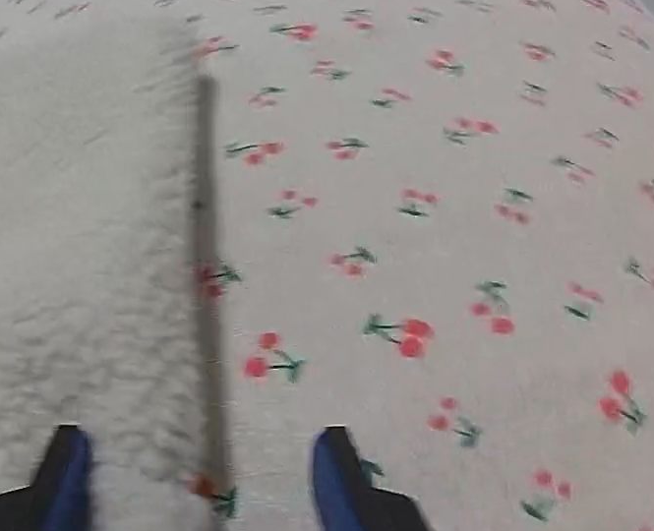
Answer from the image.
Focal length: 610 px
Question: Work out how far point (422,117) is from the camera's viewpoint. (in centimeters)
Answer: 22 centimeters.

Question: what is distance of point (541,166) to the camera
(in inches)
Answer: 8 inches.

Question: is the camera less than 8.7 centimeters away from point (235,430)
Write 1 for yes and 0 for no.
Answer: 0

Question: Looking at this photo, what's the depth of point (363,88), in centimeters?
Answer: 23 centimeters.

